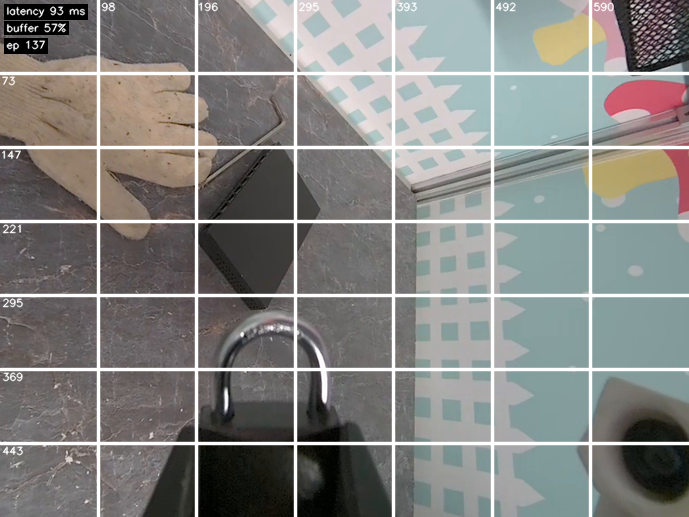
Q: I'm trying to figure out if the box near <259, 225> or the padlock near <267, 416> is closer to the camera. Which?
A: The padlock.
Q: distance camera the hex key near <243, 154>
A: 0.436 meters.
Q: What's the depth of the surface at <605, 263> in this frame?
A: 0.682 meters.
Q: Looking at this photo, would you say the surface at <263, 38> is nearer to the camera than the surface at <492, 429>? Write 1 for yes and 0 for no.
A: 1
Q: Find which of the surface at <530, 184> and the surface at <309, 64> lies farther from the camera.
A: The surface at <530, 184>.
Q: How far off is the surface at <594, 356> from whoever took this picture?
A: 0.648 meters.
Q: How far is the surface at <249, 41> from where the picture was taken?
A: 0.477 meters.
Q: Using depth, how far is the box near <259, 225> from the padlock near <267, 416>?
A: 0.339 meters.
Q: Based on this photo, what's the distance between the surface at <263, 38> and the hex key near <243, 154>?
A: 0.174 meters.
